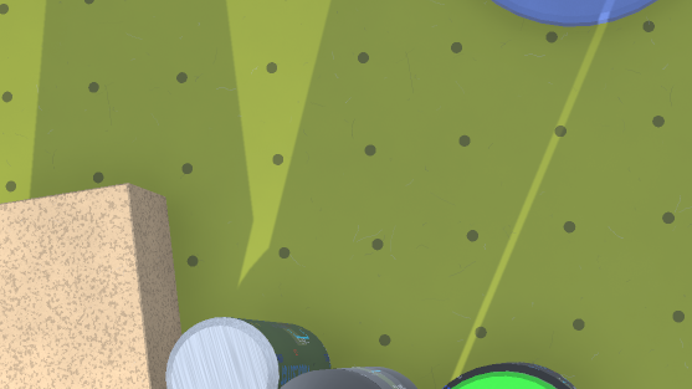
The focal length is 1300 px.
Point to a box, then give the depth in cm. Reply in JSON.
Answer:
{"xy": [83, 334], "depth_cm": 67.9}

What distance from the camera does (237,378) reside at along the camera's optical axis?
0.590m

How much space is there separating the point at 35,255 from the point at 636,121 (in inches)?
12.95

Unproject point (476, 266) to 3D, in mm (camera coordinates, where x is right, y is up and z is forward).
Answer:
(71, -39, 711)

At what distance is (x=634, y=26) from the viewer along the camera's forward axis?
2.335ft

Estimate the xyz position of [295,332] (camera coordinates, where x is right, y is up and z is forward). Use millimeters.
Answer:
(-26, -71, 672)

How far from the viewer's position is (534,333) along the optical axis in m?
0.701

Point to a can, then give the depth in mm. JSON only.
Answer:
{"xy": [237, 369], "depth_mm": 591}

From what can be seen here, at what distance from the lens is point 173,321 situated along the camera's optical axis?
2.374 feet

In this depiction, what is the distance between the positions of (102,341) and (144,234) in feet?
0.202

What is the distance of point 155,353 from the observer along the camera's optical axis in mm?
686

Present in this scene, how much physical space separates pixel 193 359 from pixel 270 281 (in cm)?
14.1

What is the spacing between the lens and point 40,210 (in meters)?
0.691

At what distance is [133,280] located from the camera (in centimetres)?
67.8

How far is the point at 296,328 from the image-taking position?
2.264ft

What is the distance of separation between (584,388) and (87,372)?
0.261 meters
